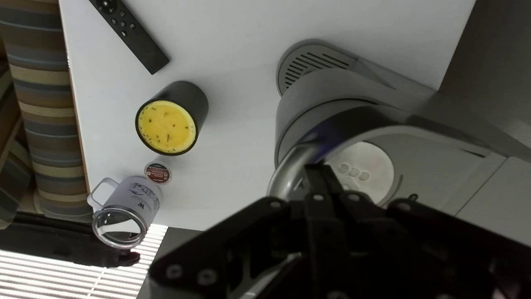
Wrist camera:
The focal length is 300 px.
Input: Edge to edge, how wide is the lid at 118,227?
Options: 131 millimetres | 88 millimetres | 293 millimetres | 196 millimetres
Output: 88 millimetres
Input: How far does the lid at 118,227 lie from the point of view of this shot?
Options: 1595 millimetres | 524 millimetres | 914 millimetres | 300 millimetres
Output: 524 millimetres
